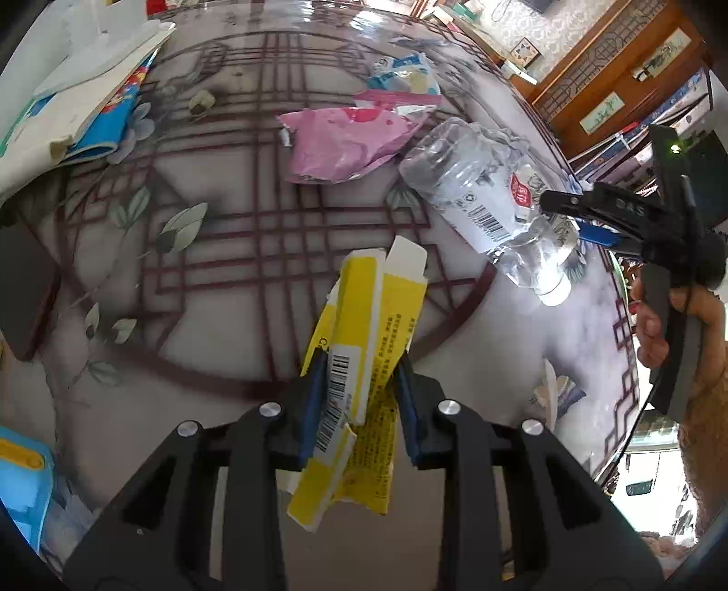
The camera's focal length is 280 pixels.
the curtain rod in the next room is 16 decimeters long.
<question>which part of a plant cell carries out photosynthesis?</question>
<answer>the chloroplast</answer>
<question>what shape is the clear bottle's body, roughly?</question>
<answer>roughly cylindrical</answer>
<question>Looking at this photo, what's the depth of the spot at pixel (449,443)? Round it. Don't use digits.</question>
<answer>seven centimetres</answer>
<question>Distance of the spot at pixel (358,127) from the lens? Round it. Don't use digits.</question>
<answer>sixteen centimetres</answer>
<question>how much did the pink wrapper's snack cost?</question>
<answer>can't tell from the photo</answer>
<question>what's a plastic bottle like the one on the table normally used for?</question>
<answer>holding drinks</answer>
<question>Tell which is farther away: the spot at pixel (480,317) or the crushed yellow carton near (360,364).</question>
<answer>the spot at pixel (480,317)</answer>
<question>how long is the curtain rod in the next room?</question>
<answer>the curtain rod is 16 decimeters long.</answer>
